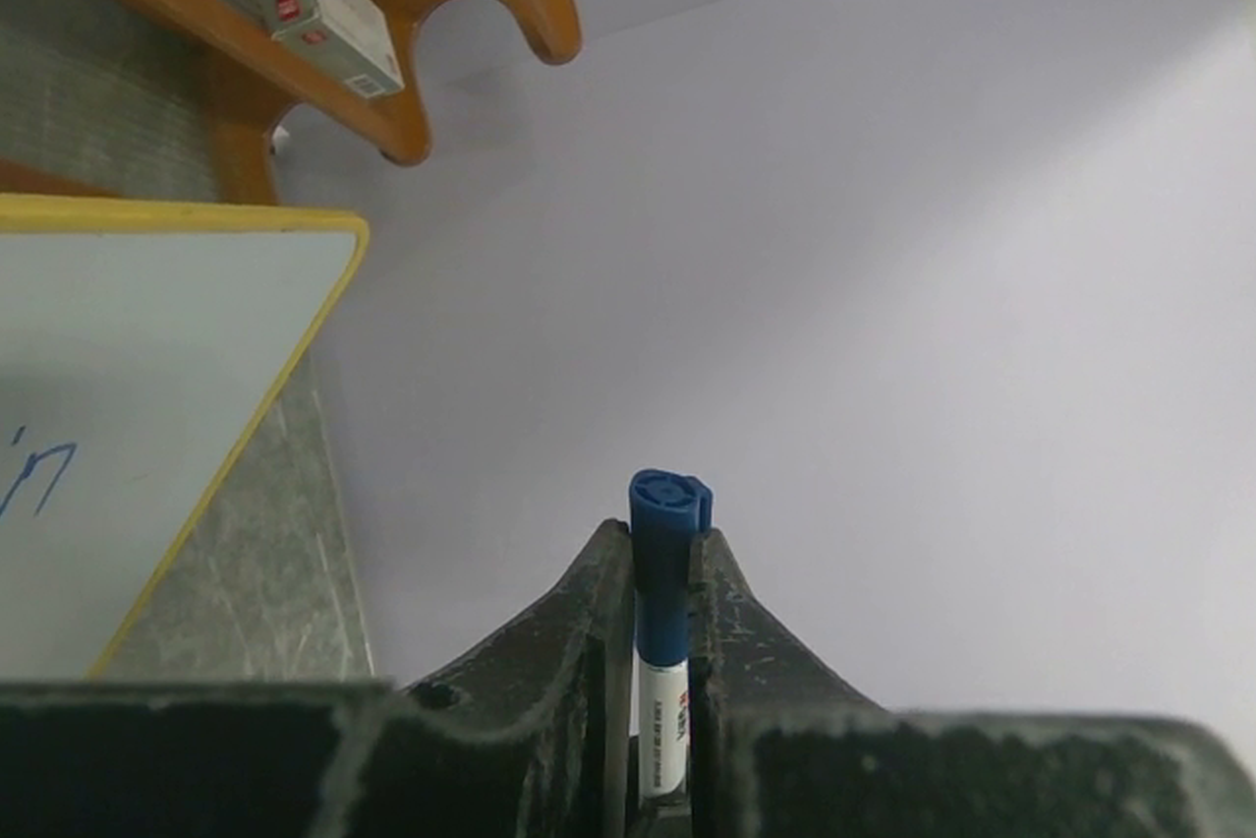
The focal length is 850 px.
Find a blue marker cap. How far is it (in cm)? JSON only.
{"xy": [671, 498], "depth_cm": 14.0}
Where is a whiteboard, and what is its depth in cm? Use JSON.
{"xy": [87, 341], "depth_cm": 20.6}
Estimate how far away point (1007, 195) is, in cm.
74.1
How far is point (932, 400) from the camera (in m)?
0.733
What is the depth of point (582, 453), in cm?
75.8
